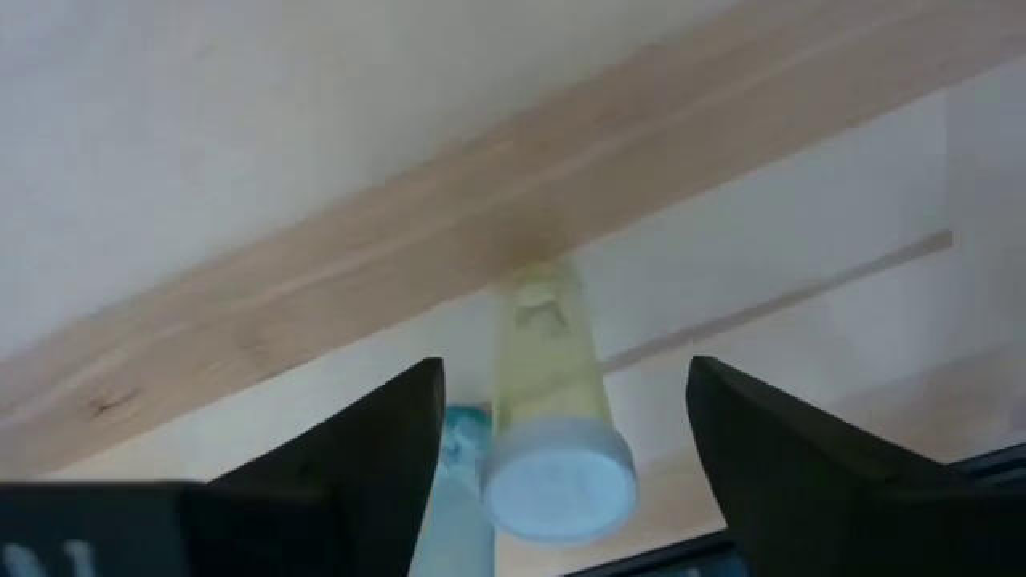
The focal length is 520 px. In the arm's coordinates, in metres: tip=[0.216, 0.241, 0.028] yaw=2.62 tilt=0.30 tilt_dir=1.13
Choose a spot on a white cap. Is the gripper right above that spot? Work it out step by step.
White cap: at (557, 467)
Going straight down, the gripper lands at: (572, 376)
Error right in the image ≈ -0.005 m
Error up in the image ≈ 0.009 m (measured parallel to the ground, though from here the point appears below the landing spot)
Image right, in the arm's axes = (cos(yaw), sin(yaw)) = (cos(2.62), sin(2.62)) = (-0.867, 0.498)
Image up, in the arm's axes = (-sin(yaw), cos(yaw)) = (-0.498, -0.867)
Move = error right × image right + error up × image up = -0.005 × (-0.867, 0.498) + 0.009 × (-0.498, -0.867) = (0.000, -0.010) m
New position = tip + move = (0.216, 0.241) + (0.000, -0.010) = (0.216, 0.231) m
Distance to move = √(0.000² + (-0.010)²) = 0.010 m
Lined up (within 0.02 m)? 0.010 < 0.02, so yes
